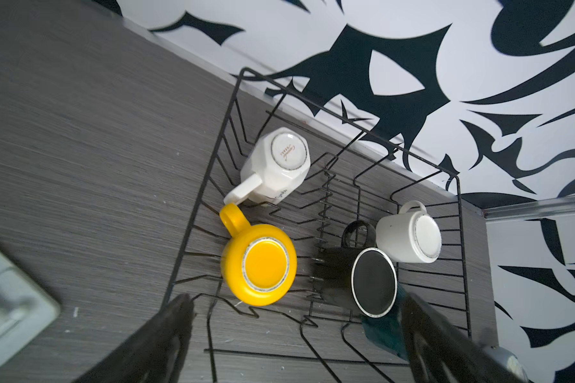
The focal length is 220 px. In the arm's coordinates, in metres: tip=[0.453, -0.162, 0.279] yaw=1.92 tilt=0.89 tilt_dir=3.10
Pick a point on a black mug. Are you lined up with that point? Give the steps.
Black mug: at (354, 273)
Going straight down, the gripper lands at: (232, 284)
Offset right in the image: about 0.149 m
Offset up in the image: about 0.006 m
Image right, in the arm's axes = (cos(yaw), sin(yaw)) = (cos(1.92), sin(1.92)) = (-0.342, 0.940)
Image up, in the arm's axes = (-sin(yaw), cos(yaw)) = (-0.940, -0.342)
Move = offset right * image right + offset up * image up = 0.149 * (-0.342, 0.940) + 0.006 * (-0.940, -0.342) = (-0.057, 0.138) m
New position = tip + move = (0.453, -0.162) + (-0.057, 0.138) = (0.396, -0.024) m
Length of the move = sqrt((-0.057)^2 + 0.138^2) = 0.149 m
Lined up (within 0.02 m)? 0.149 >= 0.02, so no
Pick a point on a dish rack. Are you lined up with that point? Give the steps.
Dish rack: at (352, 188)
Going straight down, the gripper lands at: (232, 284)
Offset right in the image: about 0.259 m
Offset up in the image: about 0.163 m
Image right, in the arm's axes = (cos(yaw), sin(yaw)) = (cos(1.92), sin(1.92)) = (-0.342, 0.940)
Image up, in the arm's axes = (-sin(yaw), cos(yaw)) = (-0.940, -0.342)
Move = offset right * image right + offset up * image up = 0.259 * (-0.342, 0.940) + 0.163 * (-0.940, -0.342) = (-0.242, 0.188) m
New position = tip + move = (0.453, -0.162) + (-0.242, 0.188) = (0.211, 0.026) m
Length of the move = sqrt((-0.242)^2 + 0.188^2) = 0.306 m
Lined up (within 0.02 m)? 0.306 >= 0.02, so no
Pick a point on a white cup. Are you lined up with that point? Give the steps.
White cup: at (407, 230)
Going straight down, the gripper lands at: (232, 284)
Offset right in the image: about 0.286 m
Offset up in the image: about 0.067 m
Image right, in the arm's axes = (cos(yaw), sin(yaw)) = (cos(1.92), sin(1.92)) = (-0.342, 0.940)
Image up, in the arm's axes = (-sin(yaw), cos(yaw)) = (-0.940, -0.342)
Move = offset right * image right + offset up * image up = 0.286 * (-0.342, 0.940) + 0.067 * (-0.940, -0.342) = (-0.161, 0.246) m
New position = tip + move = (0.453, -0.162) + (-0.161, 0.246) = (0.292, 0.084) m
Length of the move = sqrt((-0.161)^2 + 0.246^2) = 0.294 m
Lined up (within 0.02 m)? 0.294 >= 0.02, so no
